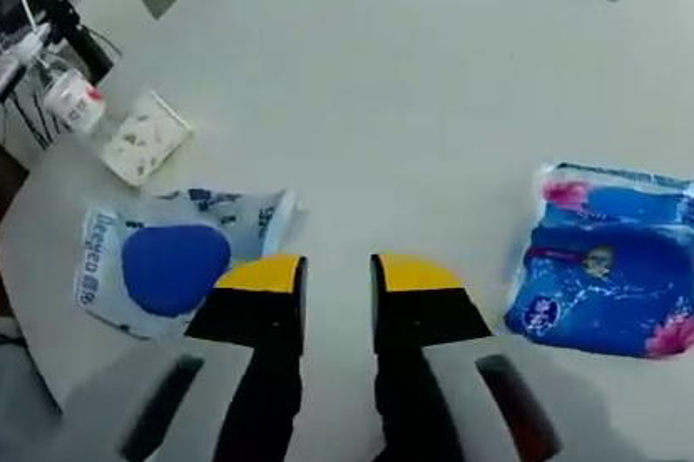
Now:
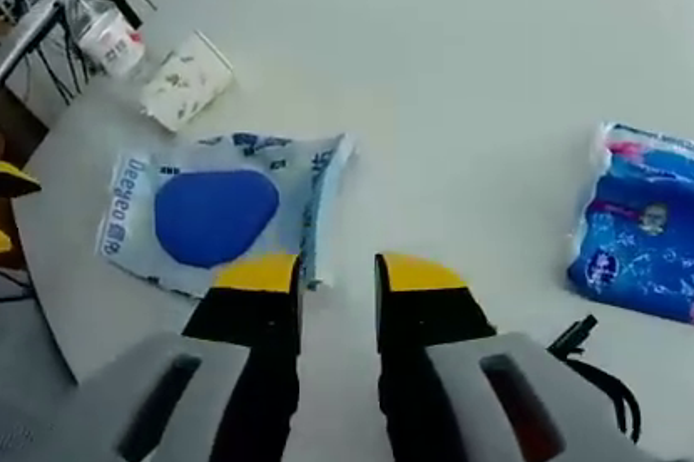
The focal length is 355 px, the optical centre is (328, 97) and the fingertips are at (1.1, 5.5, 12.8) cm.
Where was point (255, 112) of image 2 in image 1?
[207, 169]
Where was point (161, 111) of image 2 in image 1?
[122, 168]
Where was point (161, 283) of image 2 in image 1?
[132, 331]
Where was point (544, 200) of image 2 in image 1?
[482, 247]
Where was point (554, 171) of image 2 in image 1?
[493, 217]
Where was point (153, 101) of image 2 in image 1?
[114, 158]
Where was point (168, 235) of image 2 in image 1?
[135, 286]
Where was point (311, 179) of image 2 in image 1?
[258, 234]
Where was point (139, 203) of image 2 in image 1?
[109, 256]
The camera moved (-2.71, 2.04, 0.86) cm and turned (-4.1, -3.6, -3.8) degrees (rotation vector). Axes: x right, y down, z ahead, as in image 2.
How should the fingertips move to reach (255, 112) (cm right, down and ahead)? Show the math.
In image 1: (207, 169)
Lens distortion: too large to triangulate
Depth by eye ≈ 29.4 cm
Right of the camera ≈ -6.2 cm
Down from the camera ≈ 1.3 cm
From the fingertips = (right, down, depth) - fingertips = (-6.2, 1.3, 29.4) - (1.1, 5.5, 12.8) = (-7.3, -4.2, 16.6) cm
Between the fingers? no
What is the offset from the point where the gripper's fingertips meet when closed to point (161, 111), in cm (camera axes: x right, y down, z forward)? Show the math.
In image 1: (122, 168)
Lens distortion: too large to triangulate
Depth by eye ≈ 28.0 cm
Right of the camera ≈ -14.3 cm
Down from the camera ≈ 1.2 cm
From the fingertips = (right, down, depth) - fingertips = (-14.3, 1.2, 28.0) - (1.1, 5.5, 12.8) = (-15.4, -4.3, 15.2) cm
Between the fingers? no
